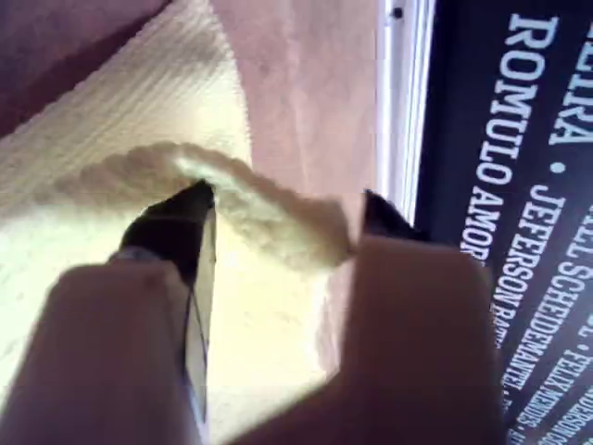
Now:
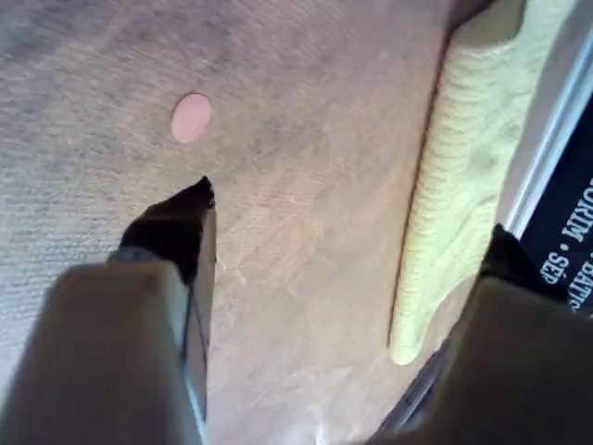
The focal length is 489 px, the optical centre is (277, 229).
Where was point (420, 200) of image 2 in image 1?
out of view
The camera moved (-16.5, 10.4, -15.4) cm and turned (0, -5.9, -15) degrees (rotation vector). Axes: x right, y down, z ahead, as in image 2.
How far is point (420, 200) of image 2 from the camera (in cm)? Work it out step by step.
Same point in image 1: out of view, so can't triangulate
Depth ≈ 26.7 cm
